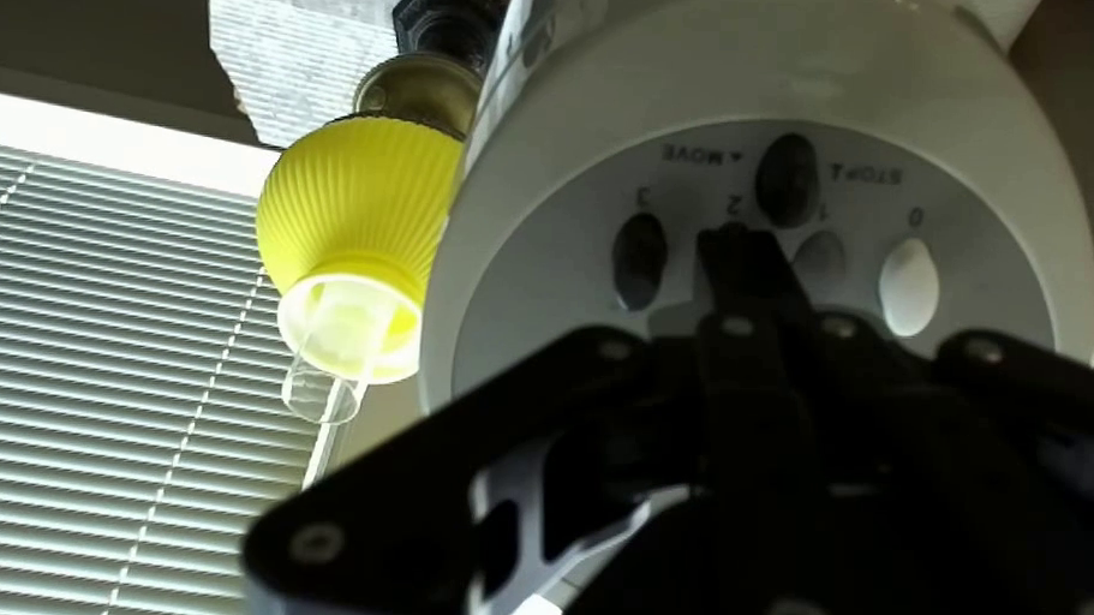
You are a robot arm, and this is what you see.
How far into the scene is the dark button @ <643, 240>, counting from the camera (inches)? Looks like 6.8in.
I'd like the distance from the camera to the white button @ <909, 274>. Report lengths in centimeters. I'd say 17.2cm.
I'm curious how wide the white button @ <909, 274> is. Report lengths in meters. It's about 0.011m across.
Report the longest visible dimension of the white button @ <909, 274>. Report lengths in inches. Around 0.7in long.
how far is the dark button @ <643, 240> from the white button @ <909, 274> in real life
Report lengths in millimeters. That's roughly 52mm.
